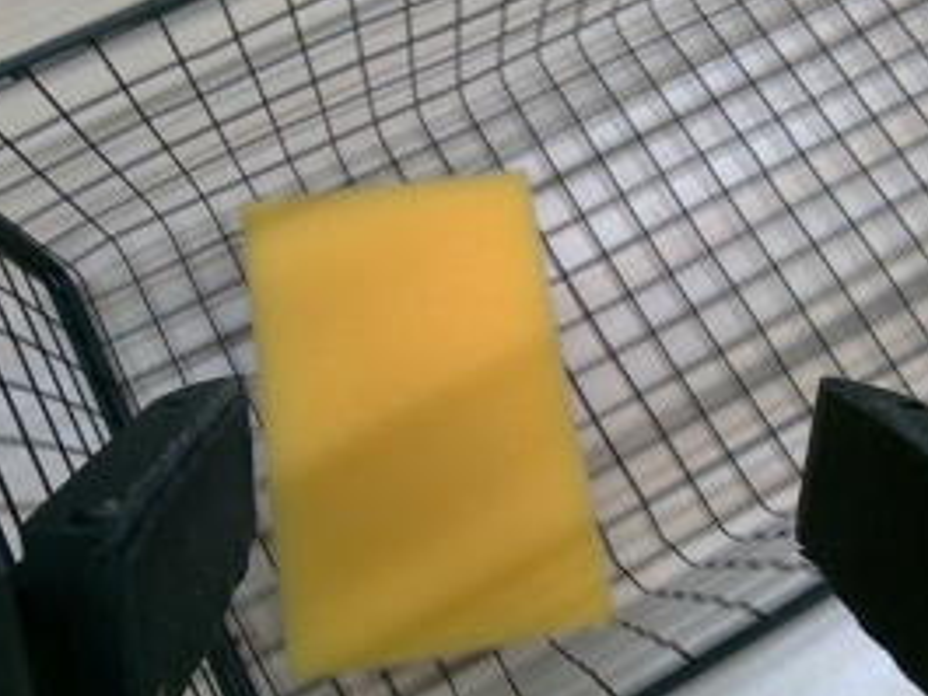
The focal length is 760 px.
To spot the basket @ [856, 148] near the beginning of an edge-to-edge sweep of the photo, should the sweep begin at the left or right edge? -> right
If only the left half of the picture were blacked out, would the basket @ [856, 148] be mostly blacked out too? -> no
